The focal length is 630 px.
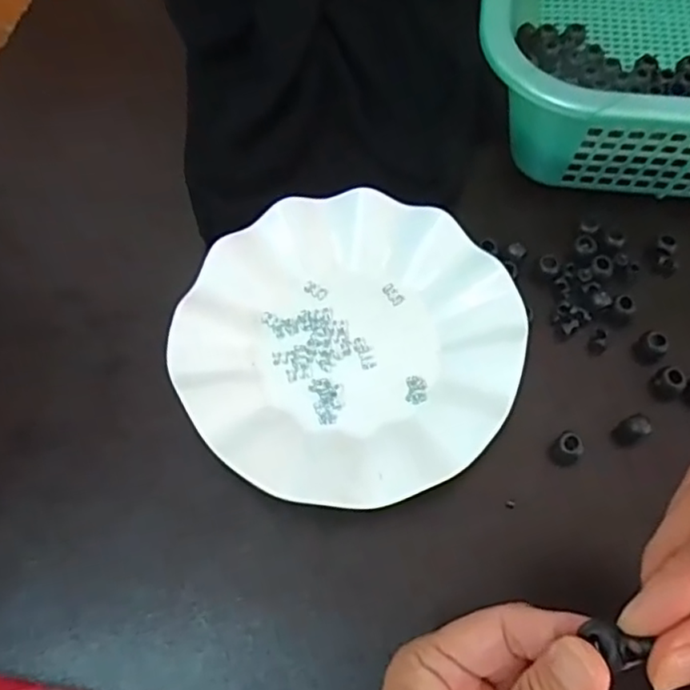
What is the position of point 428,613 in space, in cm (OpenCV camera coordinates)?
(4.1, 13.2, 31.2)

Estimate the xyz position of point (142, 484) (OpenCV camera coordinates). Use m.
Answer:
(-0.109, 0.075, 0.340)

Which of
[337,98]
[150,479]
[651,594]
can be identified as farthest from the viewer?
[337,98]

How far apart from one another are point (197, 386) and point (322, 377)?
6.9cm

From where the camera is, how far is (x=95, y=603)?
310 mm

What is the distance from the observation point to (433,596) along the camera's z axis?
314 millimetres

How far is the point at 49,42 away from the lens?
50.1 cm

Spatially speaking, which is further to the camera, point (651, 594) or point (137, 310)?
point (137, 310)

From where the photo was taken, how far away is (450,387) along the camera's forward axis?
1.133 feet

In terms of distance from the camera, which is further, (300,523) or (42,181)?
(42,181)

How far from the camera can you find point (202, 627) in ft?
1.003

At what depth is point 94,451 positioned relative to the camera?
0.348 meters

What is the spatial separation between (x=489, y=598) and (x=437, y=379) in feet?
0.375

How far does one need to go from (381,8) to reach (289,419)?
24.6 centimetres

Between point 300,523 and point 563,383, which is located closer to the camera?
point 300,523

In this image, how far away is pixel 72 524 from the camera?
0.329 m

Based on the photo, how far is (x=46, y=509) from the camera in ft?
1.092

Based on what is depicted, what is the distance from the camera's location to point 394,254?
1.251 feet

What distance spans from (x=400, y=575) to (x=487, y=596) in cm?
4.3

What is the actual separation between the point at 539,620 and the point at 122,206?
0.342 m

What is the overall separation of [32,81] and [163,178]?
155mm

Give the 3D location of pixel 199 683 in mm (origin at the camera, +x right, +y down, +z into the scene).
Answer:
(-68, 158, 296)

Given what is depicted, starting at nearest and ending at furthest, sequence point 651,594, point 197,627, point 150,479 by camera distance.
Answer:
point 651,594, point 197,627, point 150,479
